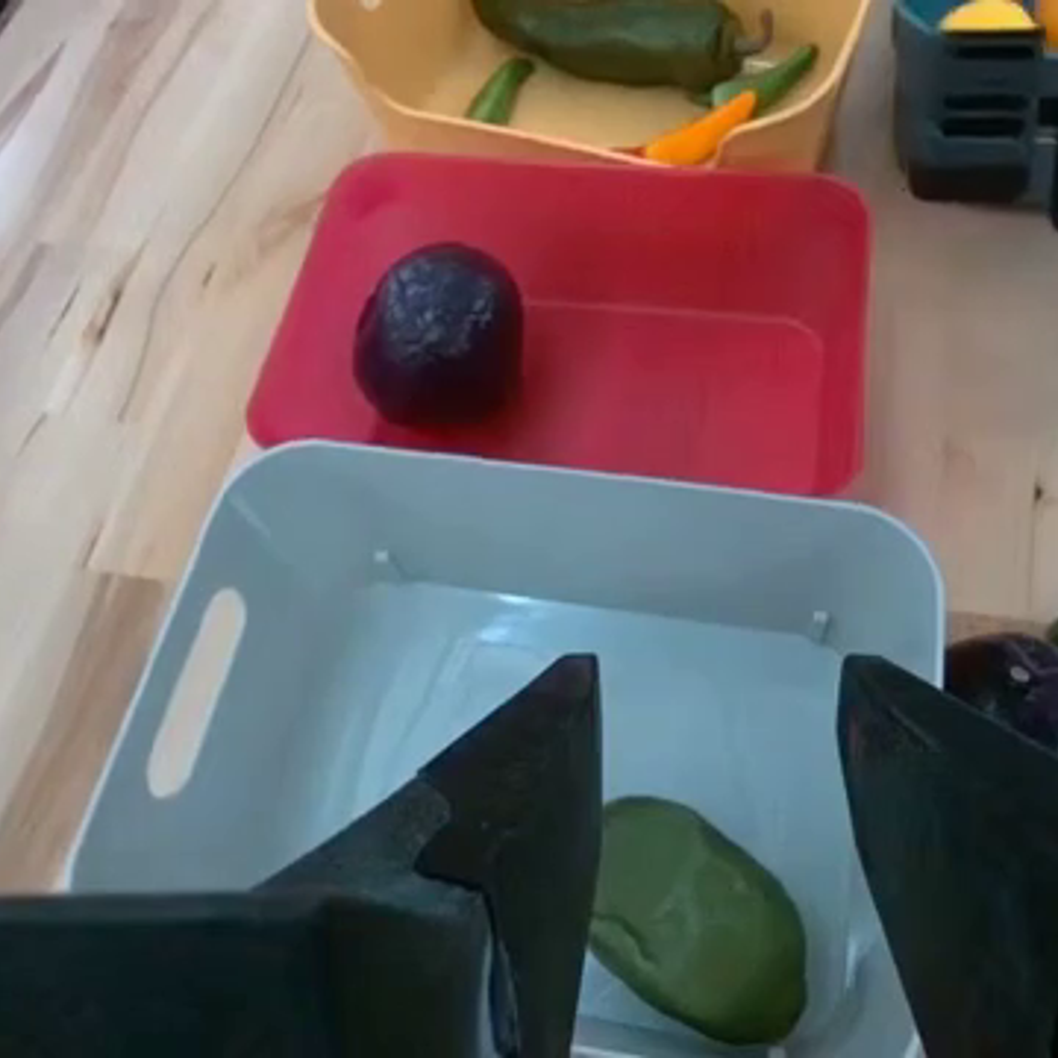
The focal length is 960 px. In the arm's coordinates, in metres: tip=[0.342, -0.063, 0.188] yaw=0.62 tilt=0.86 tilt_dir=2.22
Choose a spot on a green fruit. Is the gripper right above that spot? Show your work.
Green fruit: at (697, 930)
Where the gripper would land: (695, 900)
Gap right in the picture ≈ 0.000 m
Gap up in the picture ≈ -0.007 m
Picture right, in the arm's axes = (cos(yaw), sin(yaw)) = (cos(0.62), sin(0.62)) = (0.814, 0.581)
Picture up, in the arm's axes = (-sin(yaw), cos(yaw)) = (-0.581, 0.814)
Move = gap right × picture right + gap up × picture up = 0.000 × (0.814, 0.581) + (-0.007) × (-0.581, 0.814) = (0.004, -0.006) m
Goal = tip + move = (0.342, -0.063) + (0.004, -0.006) = (0.346, -0.069) m
Distance to move = √(0.004² + (-0.006)²) = 0.007 m
Lined up (within 0.02 m)? 0.007 < 0.02, so yes
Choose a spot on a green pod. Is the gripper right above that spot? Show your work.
Green pod: at (627, 42)
Where the gripper would land: (695, 900)
Gap right in the picture ≈ -0.018 m
Gap up in the picture ≈ 0.348 m
Picture right, in the arm's axes = (cos(yaw), sin(yaw)) = (cos(0.62), sin(0.62)) = (0.814, 0.581)
Picture up, in the arm's axes = (-sin(yaw), cos(yaw)) = (-0.581, 0.814)
Move = gap right × picture right + gap up × picture up = -0.018 × (0.814, 0.581) + 0.348 × (-0.581, 0.814) = (-0.217, 0.273) m
Goal = tip + move = (0.342, -0.063) + (-0.217, 0.273) = (0.125, 0.210) m
Distance to move = √((-0.217)² + 0.273²) = 0.349 m
Lined up (within 0.02 m)? 0.349 ≥ 0.02, so no
